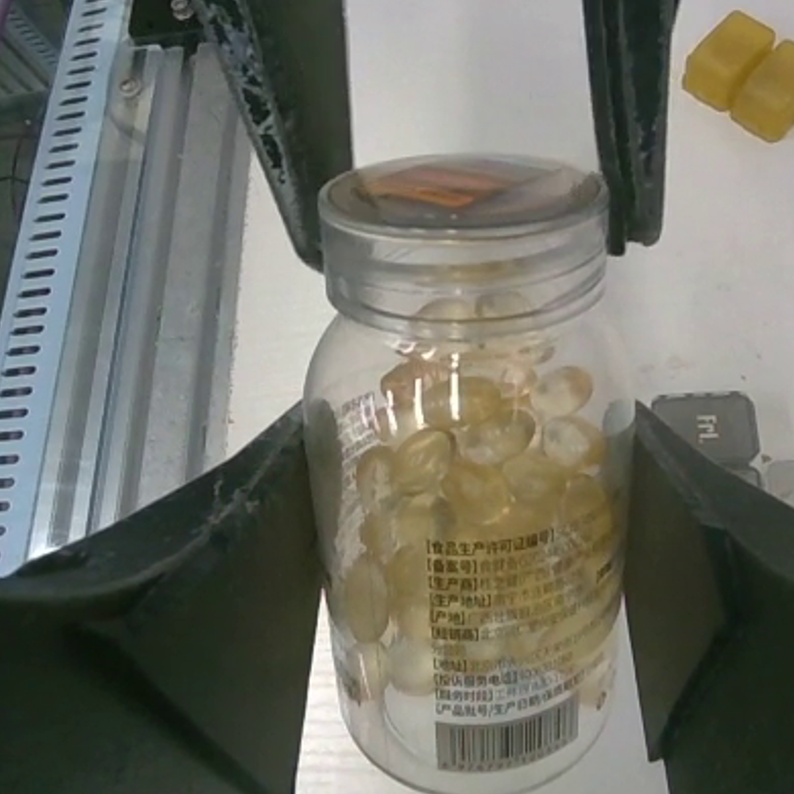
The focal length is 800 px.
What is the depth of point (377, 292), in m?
0.10
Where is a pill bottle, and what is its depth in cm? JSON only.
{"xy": [469, 404], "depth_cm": 10.0}
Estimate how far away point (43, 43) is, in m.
0.50
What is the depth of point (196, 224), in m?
0.40
